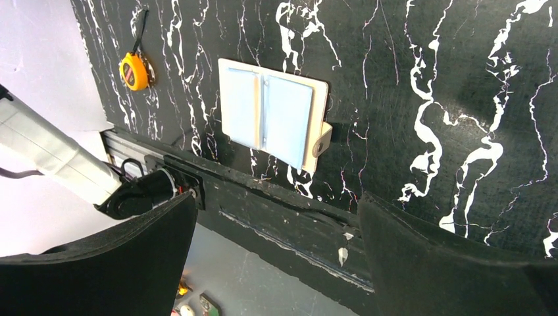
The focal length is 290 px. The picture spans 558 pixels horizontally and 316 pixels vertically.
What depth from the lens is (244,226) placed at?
46.4 cm

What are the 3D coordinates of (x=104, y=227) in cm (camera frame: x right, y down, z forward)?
(-50.3, 19.1, 81.1)

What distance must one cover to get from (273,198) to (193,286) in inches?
17.95

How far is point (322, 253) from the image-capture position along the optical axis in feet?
1.24

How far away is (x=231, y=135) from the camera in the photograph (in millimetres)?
393

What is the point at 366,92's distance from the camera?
0.856ft

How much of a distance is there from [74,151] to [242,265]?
324 mm

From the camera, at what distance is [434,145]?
0.24m

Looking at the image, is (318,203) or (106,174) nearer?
(318,203)

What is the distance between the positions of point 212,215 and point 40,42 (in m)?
0.52

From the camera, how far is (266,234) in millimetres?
437

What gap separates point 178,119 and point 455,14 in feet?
1.36

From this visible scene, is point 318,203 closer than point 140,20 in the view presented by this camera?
Yes

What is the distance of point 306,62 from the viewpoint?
29.0cm

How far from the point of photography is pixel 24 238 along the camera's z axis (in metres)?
0.67

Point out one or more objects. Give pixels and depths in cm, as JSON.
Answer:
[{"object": "round yellow tape measure", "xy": [135, 71], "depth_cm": 48.6}]

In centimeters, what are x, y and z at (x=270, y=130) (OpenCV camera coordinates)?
(-1.1, -3.6, 34.4)

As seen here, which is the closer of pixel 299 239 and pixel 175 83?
pixel 299 239
